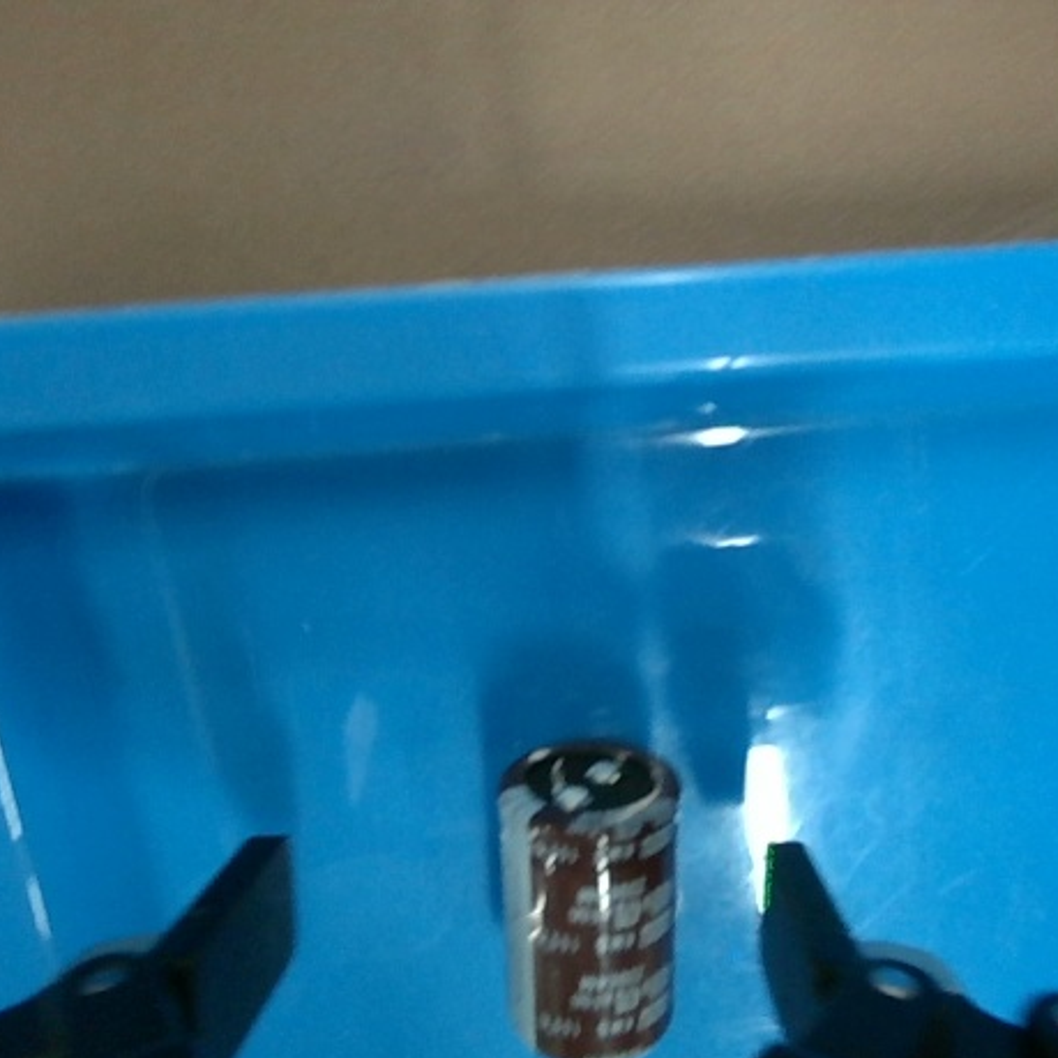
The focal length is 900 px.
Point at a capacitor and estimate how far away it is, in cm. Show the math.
Location: (586, 807)
Edges: (505, 903), (674, 903)
Apparent size = 674 - 505 = 169 px
Actual size ~ 2.7 cm
Distance = focal length * actual size / apparent size = 900 * 2.7 / 169 = 14.4 cm
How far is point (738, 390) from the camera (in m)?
0.124
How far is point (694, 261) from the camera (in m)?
0.141
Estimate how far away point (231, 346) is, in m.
0.111
